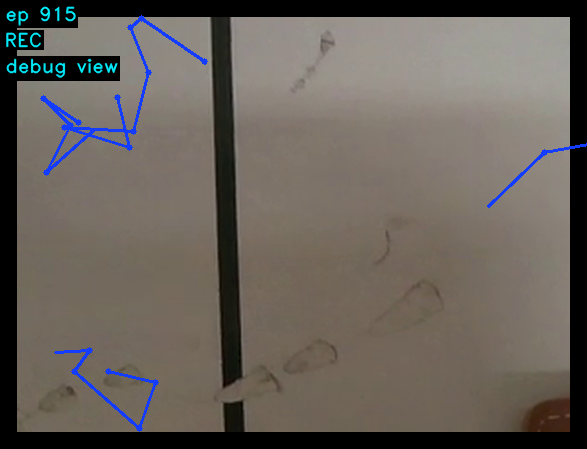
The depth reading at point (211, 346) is 14.0 cm.
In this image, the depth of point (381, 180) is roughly 14.1 cm.
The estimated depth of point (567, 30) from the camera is 14.2 cm.
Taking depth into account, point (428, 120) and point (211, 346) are 6.1 cm apart.
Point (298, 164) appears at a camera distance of 14.2 cm.
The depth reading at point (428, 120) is 14.2 cm.
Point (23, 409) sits 14.0 cm from the camera.
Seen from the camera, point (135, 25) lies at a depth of 14.7 cm.
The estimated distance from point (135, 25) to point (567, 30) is 8.5 cm.
